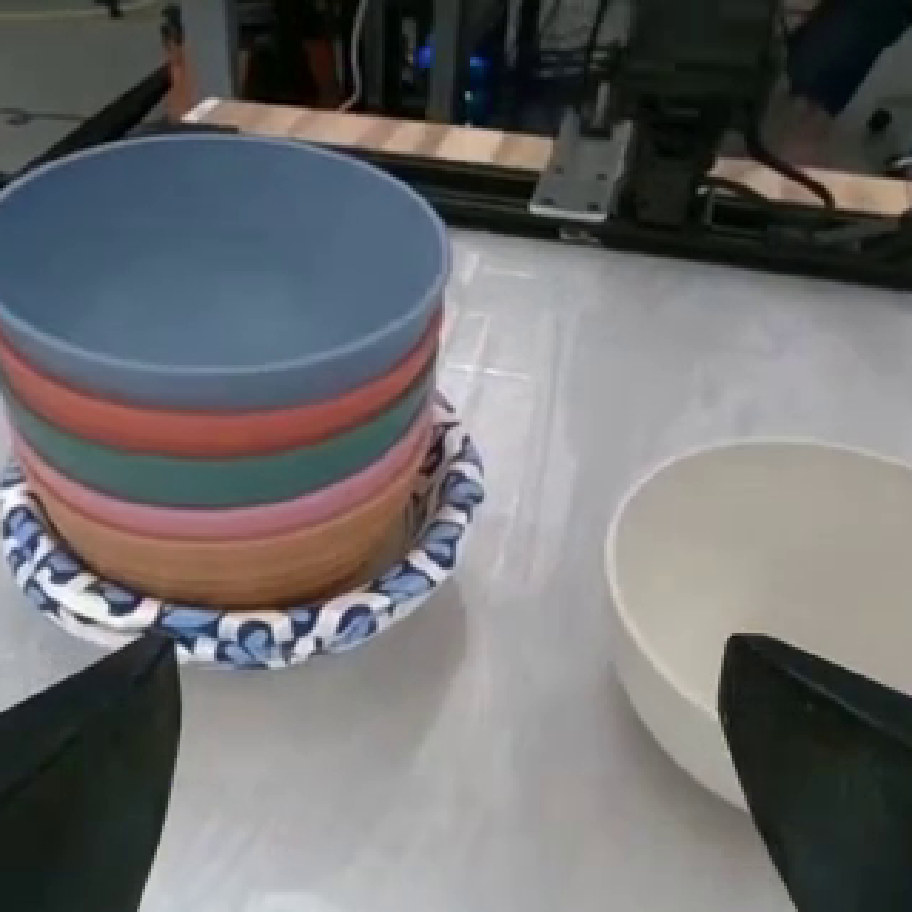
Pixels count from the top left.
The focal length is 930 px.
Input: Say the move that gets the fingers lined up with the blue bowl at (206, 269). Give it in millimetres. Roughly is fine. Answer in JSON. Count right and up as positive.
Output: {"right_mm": -73, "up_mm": 25}
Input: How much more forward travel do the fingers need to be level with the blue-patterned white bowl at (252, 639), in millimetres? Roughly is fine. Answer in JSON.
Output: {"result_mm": 184}
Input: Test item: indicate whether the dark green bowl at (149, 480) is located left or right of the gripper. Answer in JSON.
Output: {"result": "left"}
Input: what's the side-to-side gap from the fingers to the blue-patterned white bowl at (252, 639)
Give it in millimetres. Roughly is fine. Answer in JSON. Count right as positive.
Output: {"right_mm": -48}
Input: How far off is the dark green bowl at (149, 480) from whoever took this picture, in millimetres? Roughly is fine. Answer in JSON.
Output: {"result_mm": 283}
